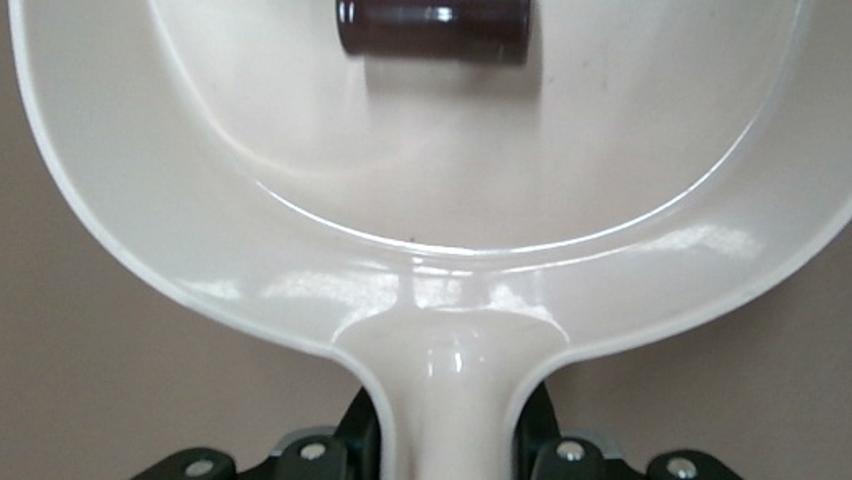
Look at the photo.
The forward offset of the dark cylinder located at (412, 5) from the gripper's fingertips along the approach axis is 0.038 metres.
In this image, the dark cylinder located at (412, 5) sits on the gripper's left.
